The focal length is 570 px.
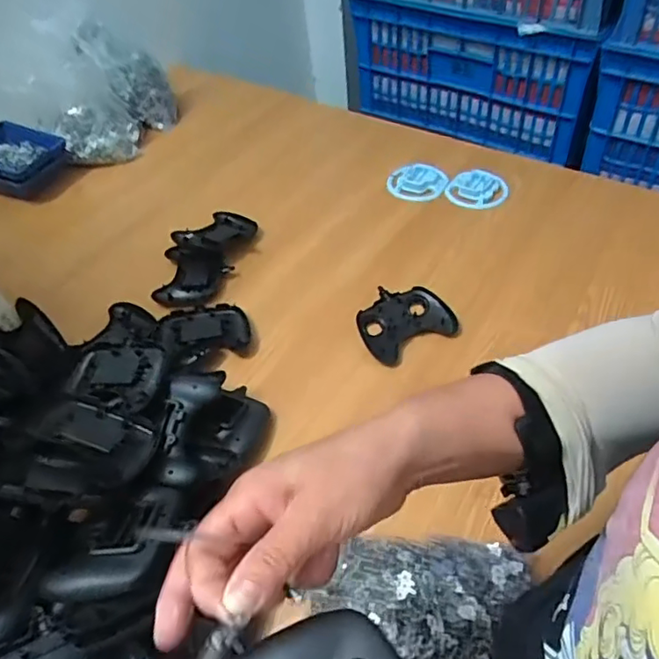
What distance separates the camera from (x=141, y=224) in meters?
1.030

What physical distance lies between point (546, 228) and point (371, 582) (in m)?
0.647

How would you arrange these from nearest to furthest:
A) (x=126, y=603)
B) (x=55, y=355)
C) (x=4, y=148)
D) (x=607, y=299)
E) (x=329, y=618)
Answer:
(x=329, y=618), (x=126, y=603), (x=55, y=355), (x=607, y=299), (x=4, y=148)

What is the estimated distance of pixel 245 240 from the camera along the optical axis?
2.898 ft

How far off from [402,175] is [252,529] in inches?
31.18

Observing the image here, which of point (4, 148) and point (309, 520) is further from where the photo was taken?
point (4, 148)

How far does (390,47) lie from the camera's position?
1274 mm

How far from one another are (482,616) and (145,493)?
31.6 cm

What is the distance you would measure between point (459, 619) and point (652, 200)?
2.411 ft

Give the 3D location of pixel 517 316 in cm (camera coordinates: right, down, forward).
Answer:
(26.3, -1.8, 77.6)

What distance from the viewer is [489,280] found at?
0.848m

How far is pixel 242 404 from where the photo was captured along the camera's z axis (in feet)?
2.174

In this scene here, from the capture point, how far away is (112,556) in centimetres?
48.0

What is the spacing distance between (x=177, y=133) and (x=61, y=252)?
321 millimetres

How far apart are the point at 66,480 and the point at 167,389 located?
0.136m

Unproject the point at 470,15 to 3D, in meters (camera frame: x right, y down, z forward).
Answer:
(0.283, -0.628, 1.120)

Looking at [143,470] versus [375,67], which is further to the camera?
[375,67]

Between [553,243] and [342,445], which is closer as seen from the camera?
[342,445]

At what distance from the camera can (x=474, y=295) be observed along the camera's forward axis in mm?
819

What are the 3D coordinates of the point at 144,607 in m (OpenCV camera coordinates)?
(-0.143, 0.216, 0.451)

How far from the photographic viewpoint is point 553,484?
0.327m

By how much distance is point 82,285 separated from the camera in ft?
3.044

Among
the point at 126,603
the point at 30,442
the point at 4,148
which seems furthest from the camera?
the point at 4,148
